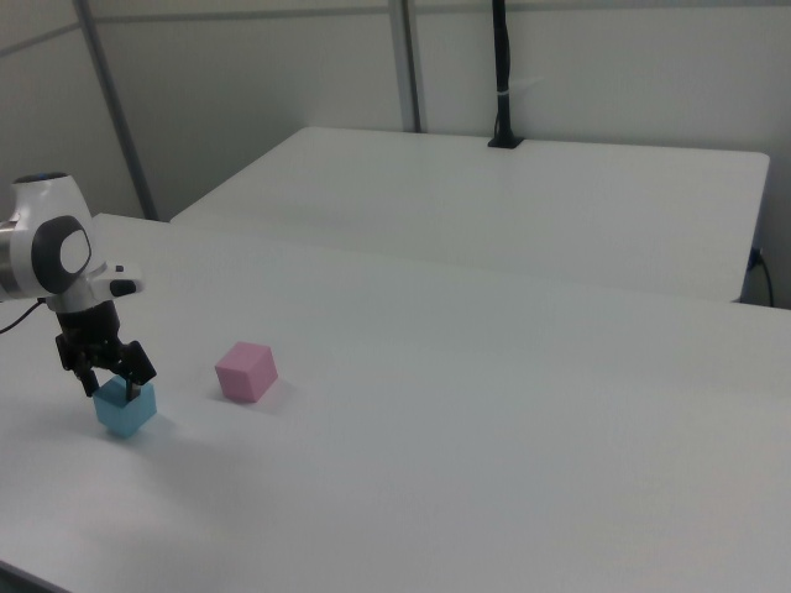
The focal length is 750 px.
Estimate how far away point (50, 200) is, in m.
0.93
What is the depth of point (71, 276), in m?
0.91
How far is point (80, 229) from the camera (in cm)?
94.2
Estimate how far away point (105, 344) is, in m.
1.05
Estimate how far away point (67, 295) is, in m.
0.99
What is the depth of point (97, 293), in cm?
100.5
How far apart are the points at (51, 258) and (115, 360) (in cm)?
23.1
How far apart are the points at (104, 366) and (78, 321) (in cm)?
8.2
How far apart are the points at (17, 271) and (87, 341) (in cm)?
18.3
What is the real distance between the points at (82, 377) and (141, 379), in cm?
11.9
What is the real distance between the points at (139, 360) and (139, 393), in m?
0.06
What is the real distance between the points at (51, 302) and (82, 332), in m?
0.06
